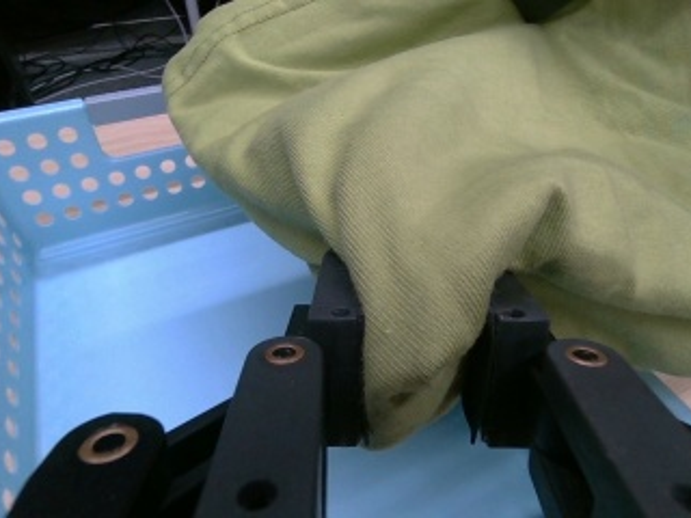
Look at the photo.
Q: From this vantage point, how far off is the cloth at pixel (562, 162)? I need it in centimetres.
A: It's roughly 9.9 centimetres from the lens.
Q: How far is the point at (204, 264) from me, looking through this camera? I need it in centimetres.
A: 28.6 centimetres.
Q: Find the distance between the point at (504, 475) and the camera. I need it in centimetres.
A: The camera is 19.8 centimetres from the point at (504, 475).
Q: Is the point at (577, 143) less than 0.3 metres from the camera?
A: Yes
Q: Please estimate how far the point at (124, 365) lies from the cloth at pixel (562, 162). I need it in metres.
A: About 0.221 metres, straight-line.
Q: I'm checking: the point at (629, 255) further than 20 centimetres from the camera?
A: No
